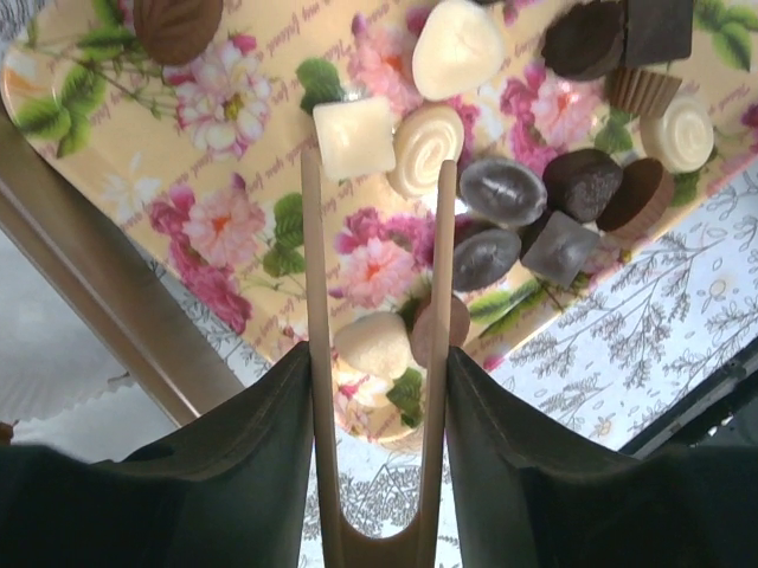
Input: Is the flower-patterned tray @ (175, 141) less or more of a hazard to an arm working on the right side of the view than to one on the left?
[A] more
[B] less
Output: B
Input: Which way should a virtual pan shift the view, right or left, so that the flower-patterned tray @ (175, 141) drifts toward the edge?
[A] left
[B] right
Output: B
